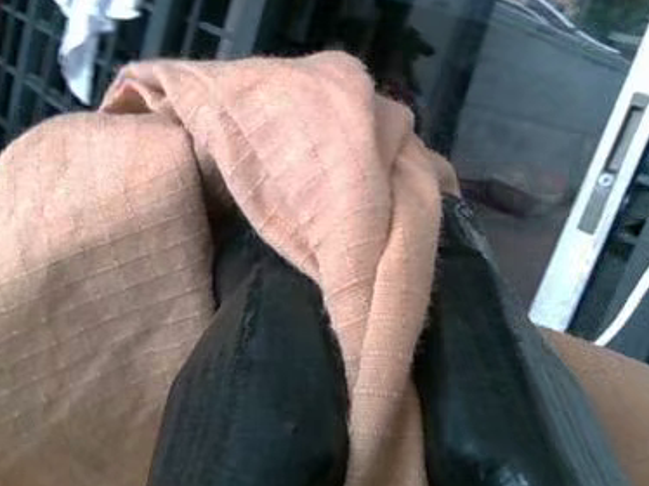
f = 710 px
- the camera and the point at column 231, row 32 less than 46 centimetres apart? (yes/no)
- No
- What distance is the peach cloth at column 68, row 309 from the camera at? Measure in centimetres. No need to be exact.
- About 8 centimetres
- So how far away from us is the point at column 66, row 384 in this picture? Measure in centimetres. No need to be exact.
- About 8 centimetres
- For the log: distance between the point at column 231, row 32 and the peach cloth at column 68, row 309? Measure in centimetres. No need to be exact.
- About 100 centimetres
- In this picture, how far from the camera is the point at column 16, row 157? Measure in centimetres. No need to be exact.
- About 9 centimetres
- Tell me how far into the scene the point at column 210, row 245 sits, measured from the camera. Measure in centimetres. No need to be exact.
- About 8 centimetres
